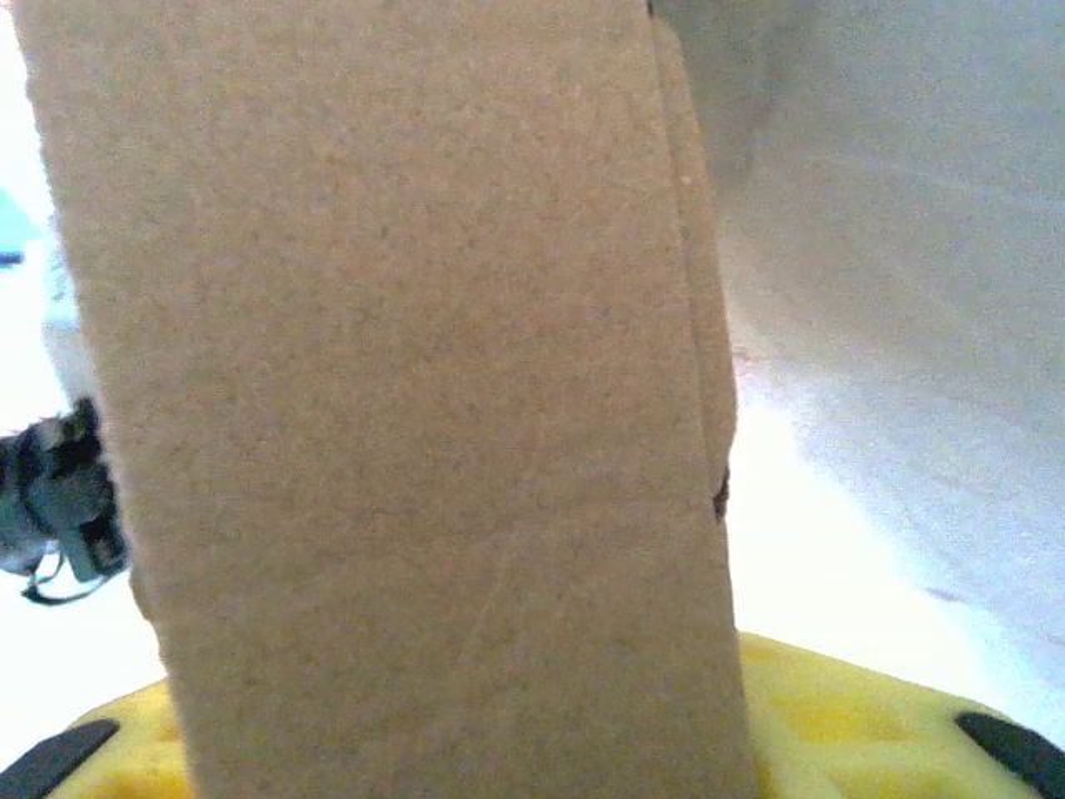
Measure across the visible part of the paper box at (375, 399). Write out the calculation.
True size ~ 5.2 cm
Edge pixels: (104, 414), (732, 380)
Size in the image = sqrt((732 - 104)**2 + (414 - 380)**2) = 629 px
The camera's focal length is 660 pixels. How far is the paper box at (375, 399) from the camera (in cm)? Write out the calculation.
Distance from the camera = focal length * true size / size in the image = 660 * 5.2 / 629 = 5.5 cm
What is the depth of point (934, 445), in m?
0.09
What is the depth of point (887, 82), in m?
0.07
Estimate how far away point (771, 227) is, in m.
0.10
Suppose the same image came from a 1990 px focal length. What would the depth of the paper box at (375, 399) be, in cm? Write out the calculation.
Distance from the camera = focal length * true size / size in the image = 1990 * 5.2 / 629 = 16.5 cm
